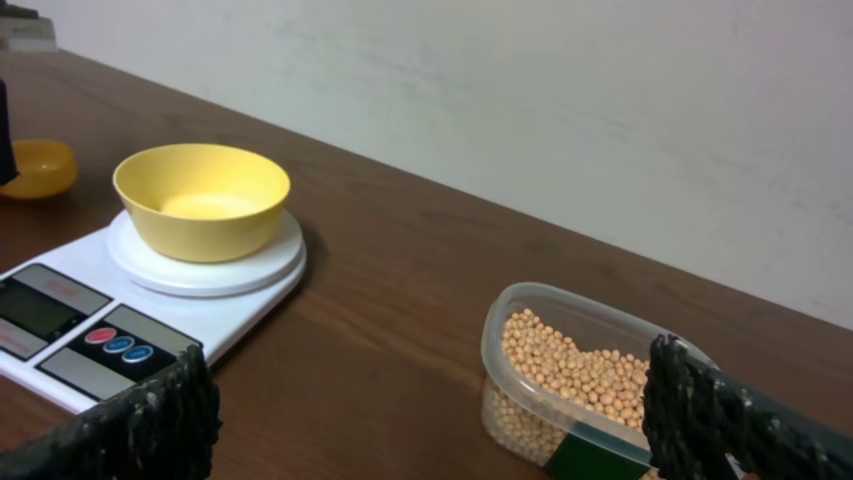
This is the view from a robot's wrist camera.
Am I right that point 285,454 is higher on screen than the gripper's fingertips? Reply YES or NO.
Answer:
NO
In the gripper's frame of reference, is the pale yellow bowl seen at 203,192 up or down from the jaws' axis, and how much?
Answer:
4 cm down
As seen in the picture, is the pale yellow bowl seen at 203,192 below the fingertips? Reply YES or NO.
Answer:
NO
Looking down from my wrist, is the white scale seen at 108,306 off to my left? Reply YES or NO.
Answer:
YES
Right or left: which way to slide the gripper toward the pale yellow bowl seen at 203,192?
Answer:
left
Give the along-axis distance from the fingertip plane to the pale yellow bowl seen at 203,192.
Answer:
27 cm
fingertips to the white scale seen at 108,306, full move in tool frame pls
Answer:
21 cm left / 9 cm down / 16 cm forward
